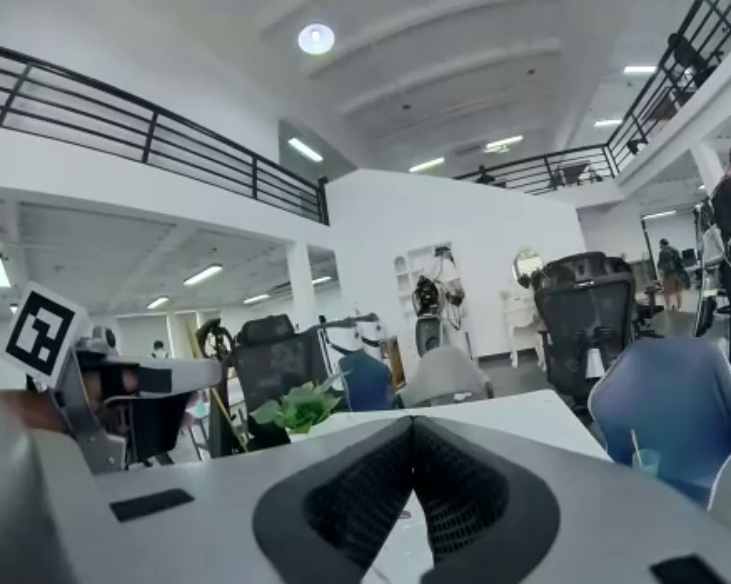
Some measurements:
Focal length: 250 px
Q: Say whether the point at (489, 274) sits closer to the lens than the point at (549, 349) does.
A: Nope
Q: From where this photo was taken, how far away is the point at (508, 264) (m)?
A: 2.93 m
Q: Say the depth of the point at (503, 137). Answer in m.
A: 5.18 m
Q: Give me the range from the camera to the point at (496, 162). Answer in m.
A: 5.29 m
